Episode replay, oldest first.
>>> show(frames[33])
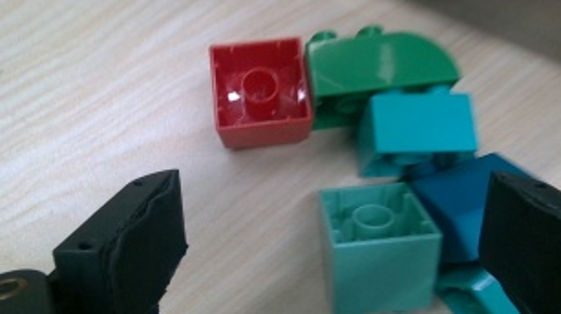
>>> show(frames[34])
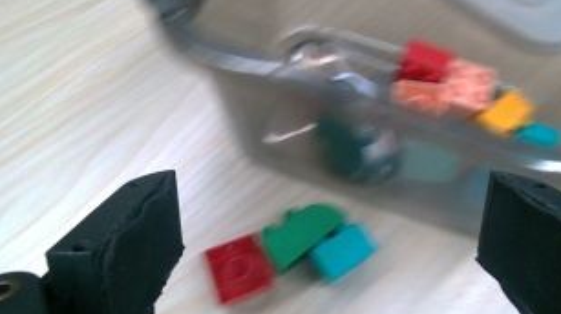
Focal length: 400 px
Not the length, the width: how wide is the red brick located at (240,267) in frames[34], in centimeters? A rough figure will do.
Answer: 3 centimeters
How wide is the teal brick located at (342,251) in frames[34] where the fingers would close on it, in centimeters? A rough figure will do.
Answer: 2 centimeters
